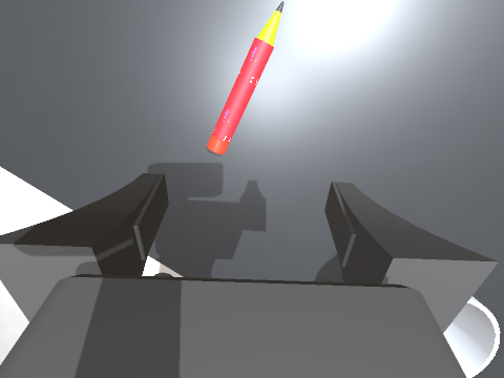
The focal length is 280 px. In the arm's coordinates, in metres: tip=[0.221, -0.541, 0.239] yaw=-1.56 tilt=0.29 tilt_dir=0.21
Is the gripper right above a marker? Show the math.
Marker: pixel (245, 85)
Spot straight below the gripper: (261, 128)
Error right in the picture ≈ -0.016 m
Error up in the picture ≈ 0.040 m
Picture right, in the arm's axes = (cos(yaw), sin(yaw)) = (cos(-1.56), sin(-1.56)) = (0.011, -1.000)
Picture up, in the arm's axes = (-sin(yaw), cos(yaw)) = (1.000, 0.011)
Move = error right × picture right + error up × picture up = -0.016 × (0.011, -1.000) + 0.040 × (1.000, 0.011) = (0.040, 0.016) m
Goal = tip + move = (0.221, -0.541) + (0.040, 0.016) = (0.261, -0.525) m
Length of the move = √(0.040² + 0.016²) = 0.043 m
Lined up (within 0.02 m)? 0.043 ≥ 0.02, so no
